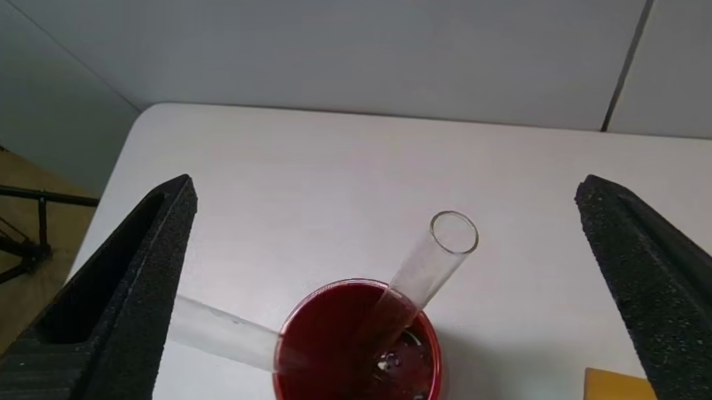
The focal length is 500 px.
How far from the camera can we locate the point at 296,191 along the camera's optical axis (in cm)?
39.3

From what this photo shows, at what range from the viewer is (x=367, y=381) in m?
0.306

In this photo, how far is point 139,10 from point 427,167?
0.228 metres

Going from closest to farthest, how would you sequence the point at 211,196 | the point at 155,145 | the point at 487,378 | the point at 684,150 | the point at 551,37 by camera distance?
the point at 551,37
the point at 487,378
the point at 684,150
the point at 211,196
the point at 155,145

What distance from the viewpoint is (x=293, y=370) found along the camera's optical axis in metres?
0.256

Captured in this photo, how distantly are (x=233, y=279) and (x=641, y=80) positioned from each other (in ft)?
0.982

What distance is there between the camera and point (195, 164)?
42.8cm

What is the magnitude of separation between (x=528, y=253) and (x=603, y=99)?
0.107 m

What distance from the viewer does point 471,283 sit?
33.0 centimetres

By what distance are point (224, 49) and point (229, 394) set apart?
243mm

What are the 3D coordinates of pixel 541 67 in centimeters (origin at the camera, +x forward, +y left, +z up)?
(29.8, -11.0, 7.8)

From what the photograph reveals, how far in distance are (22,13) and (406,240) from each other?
337 mm

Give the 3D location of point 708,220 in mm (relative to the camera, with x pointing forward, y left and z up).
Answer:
(309, -217, -13)

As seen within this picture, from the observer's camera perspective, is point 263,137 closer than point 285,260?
No

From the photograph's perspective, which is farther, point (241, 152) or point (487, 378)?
point (241, 152)

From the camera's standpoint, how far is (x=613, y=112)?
32.4 centimetres

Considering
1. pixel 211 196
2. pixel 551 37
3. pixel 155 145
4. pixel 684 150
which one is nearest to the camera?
pixel 551 37

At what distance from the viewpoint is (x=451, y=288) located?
0.332 meters

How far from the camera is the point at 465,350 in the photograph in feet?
1.031

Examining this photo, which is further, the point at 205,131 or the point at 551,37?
the point at 205,131

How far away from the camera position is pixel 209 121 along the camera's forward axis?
444 mm

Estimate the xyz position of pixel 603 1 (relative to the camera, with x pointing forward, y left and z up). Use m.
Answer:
(0.242, -0.119, 0.095)

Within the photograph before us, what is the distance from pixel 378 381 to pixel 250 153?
0.214m
